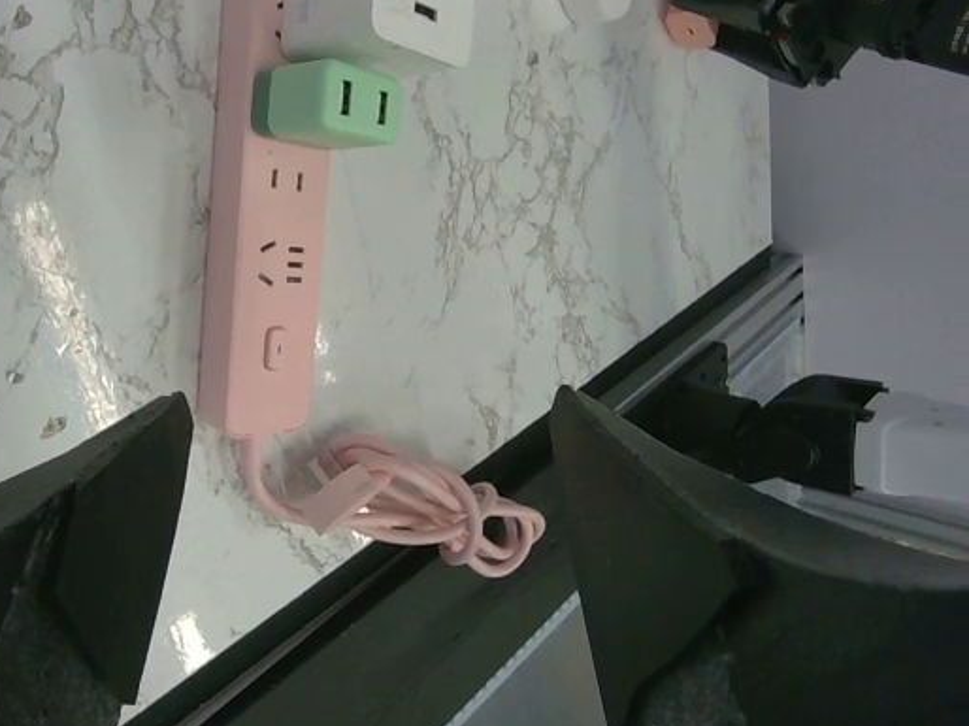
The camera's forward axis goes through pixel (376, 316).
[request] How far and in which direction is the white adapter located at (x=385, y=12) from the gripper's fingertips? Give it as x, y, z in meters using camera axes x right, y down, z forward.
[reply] (0.005, -0.126, 0.112)
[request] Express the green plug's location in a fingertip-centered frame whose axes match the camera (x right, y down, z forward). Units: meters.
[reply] (-0.017, -0.094, 0.113)
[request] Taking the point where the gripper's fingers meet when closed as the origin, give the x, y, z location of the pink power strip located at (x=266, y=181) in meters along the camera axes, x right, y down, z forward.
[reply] (-0.043, -0.073, 0.152)
